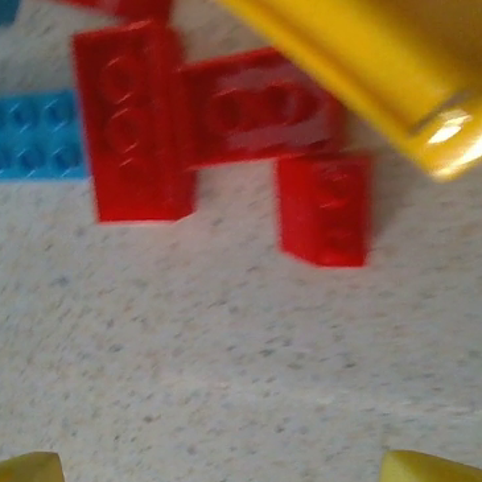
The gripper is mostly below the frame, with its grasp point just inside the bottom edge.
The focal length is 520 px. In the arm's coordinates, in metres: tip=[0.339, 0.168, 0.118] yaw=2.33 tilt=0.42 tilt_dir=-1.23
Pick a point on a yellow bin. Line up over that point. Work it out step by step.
Yellow bin: at (382, 42)
Going straight down, the gripper lands at: (328, 299)
Offset right in the picture ≈ 0.016 m
Offset up in the picture ≈ 0.078 m
Picture right, in the arm's axes = (cos(yaw), sin(yaw)) = (cos(2.33), sin(2.33)) = (-0.688, 0.725)
Picture up, in the arm's axes = (-sin(yaw), cos(yaw)) = (-0.725, -0.688)
Move = offset right × picture right + offset up × picture up = 0.016 × (-0.688, 0.725) + 0.078 × (-0.725, -0.688) = (-0.068, -0.042) m
Goal = tip + move = (0.339, 0.168) + (-0.068, -0.042) = (0.271, 0.126) m
Length of the move = √((-0.068)² + (-0.042)²) = 0.080 m
Lined up to begin with (within 0.02 m)? 0.080 ≥ 0.02, so no
